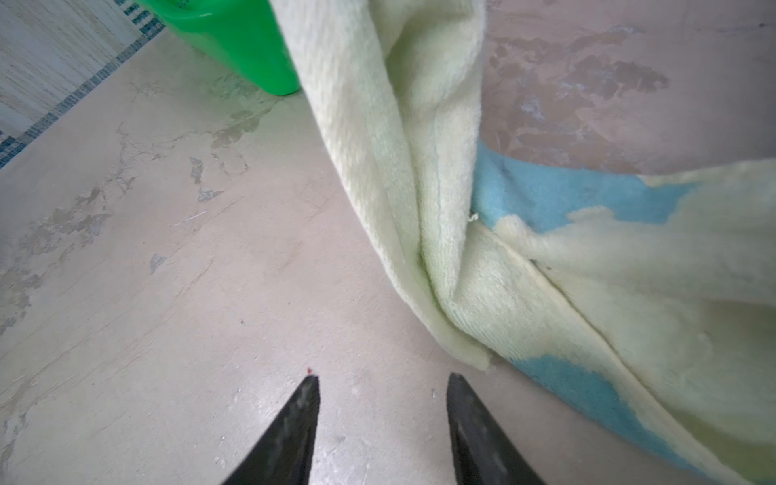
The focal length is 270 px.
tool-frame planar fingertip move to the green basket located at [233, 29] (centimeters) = left 11.1, up 12.8
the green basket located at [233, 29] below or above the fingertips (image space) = above
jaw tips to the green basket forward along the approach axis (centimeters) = 19.1
